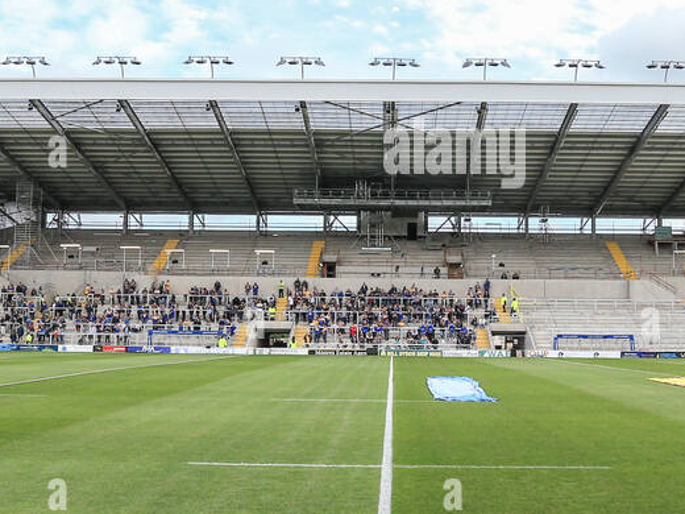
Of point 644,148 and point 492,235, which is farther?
point 492,235

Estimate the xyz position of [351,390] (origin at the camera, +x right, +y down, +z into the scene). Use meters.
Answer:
(0.26, 2.96, 19.66)

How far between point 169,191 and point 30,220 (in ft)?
40.7

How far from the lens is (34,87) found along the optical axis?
1953 inches

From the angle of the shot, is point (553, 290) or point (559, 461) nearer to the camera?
point (559, 461)

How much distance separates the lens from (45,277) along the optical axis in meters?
62.6

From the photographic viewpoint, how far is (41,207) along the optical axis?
2824 inches

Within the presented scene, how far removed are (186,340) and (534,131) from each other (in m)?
23.7

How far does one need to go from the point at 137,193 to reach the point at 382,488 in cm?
6301

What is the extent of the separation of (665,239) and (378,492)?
63.7m

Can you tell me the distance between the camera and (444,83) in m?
47.2

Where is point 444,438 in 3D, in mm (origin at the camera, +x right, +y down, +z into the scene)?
(1405, 2423, 11714)

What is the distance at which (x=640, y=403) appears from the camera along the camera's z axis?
54.6 ft

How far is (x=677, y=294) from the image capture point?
191ft

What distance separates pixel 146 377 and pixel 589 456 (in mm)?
15808

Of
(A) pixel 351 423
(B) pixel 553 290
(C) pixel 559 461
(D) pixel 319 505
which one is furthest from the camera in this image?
(B) pixel 553 290

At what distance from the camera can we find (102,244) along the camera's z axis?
70.8 meters

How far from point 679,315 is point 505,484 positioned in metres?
49.3

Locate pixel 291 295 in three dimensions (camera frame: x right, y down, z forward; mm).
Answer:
(-3082, 2460, 57622)

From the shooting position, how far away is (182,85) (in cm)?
4844

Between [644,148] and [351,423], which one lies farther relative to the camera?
[644,148]

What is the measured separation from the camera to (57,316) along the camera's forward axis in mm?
55926

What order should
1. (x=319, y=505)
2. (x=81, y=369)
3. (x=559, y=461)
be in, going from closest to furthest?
(x=319, y=505)
(x=559, y=461)
(x=81, y=369)
